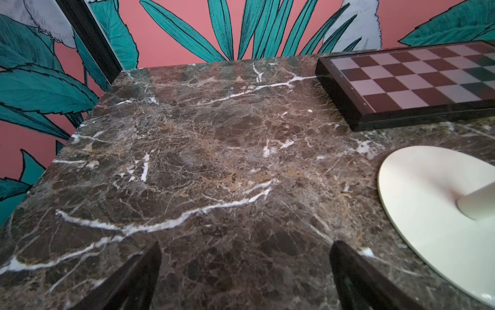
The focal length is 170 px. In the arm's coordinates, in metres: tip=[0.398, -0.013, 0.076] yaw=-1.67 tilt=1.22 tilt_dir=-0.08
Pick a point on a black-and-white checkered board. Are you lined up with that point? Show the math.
Black-and-white checkered board: at (417, 80)
Going straight down, the gripper lands at: (248, 272)
Error right in the picture ≈ 0.237 m
Error up in the picture ≈ 0.195 m
Picture right, in the arm's axes = (cos(yaw), sin(yaw)) = (cos(-1.67), sin(-1.67)) = (-0.099, -0.995)
Picture up, in the arm's axes = (-sin(yaw), cos(yaw)) = (0.995, -0.099)
Move = error right * picture right + error up * picture up = 0.237 * (-0.099, -0.995) + 0.195 * (0.995, -0.099) = (0.171, -0.255) m
Goal = tip + move = (0.398, -0.013) + (0.171, -0.255) = (0.569, -0.268) m
Distance to move = sqrt(0.171^2 + (-0.255)^2) = 0.307 m
Lined up (within 0.02 m)? 0.307 >= 0.02, so no
